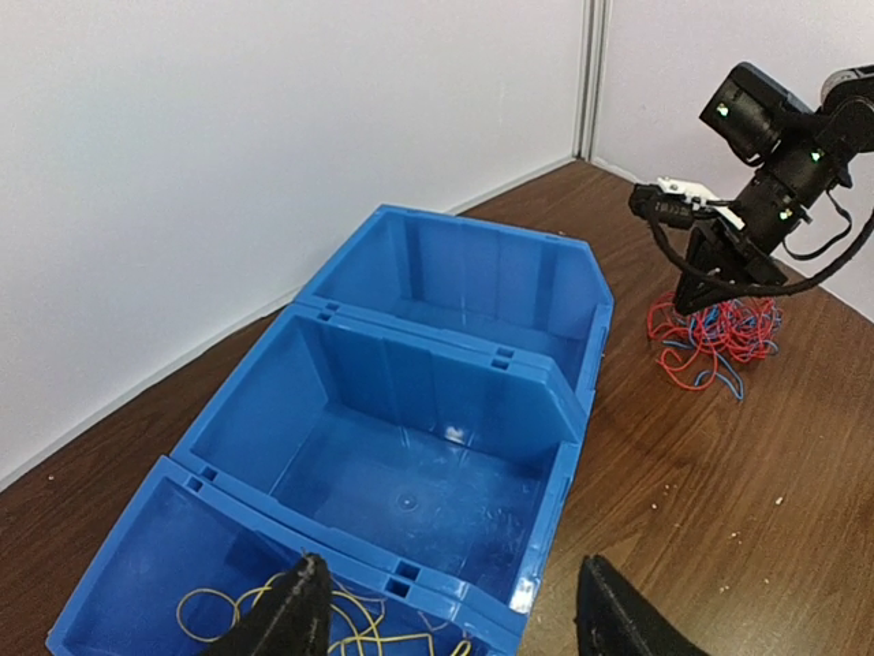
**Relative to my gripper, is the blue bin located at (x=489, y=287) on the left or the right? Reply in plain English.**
In this image, the blue bin located at (x=489, y=287) sits on the gripper's right.

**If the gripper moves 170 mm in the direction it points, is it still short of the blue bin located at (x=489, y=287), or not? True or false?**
True.

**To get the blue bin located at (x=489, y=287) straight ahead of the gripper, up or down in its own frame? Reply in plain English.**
In the gripper's own frame, the vertical direction toward the blue bin located at (x=489, y=287) is down.

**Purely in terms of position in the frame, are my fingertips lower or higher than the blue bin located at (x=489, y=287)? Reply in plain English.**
The fingertips are lower in the frame.

